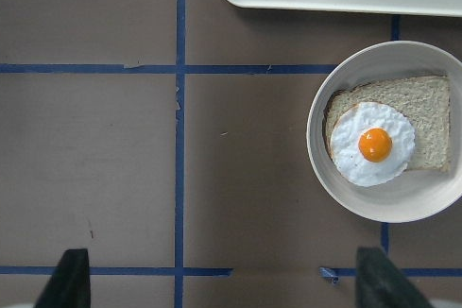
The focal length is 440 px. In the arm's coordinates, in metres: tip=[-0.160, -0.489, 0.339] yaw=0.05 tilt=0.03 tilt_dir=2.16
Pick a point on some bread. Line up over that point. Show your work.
Bread: at (420, 98)
Going straight down, the gripper lands at: (200, 128)
Gap right in the image ≈ 0.241 m
Gap up in the image ≈ 0.032 m
Image right, in the arm's axes = (cos(yaw), sin(yaw)) = (cos(0.05), sin(0.05)) = (0.999, 0.050)
Image up, in the arm's axes = (-sin(yaw), cos(yaw)) = (-0.050, 0.999)
Move = gap right × image right + gap up × image up = 0.241 × (0.999, 0.050) + 0.032 × (-0.050, 0.999) = (0.239, 0.044) m
Target = tip + move = (-0.160, -0.489) + (0.239, 0.044) = (0.079, -0.445) m
Distance to move = √(0.239² + 0.044²) = 0.243 m
Lined up already (within 0.02 m)? 0.243 ≥ 0.02, so no
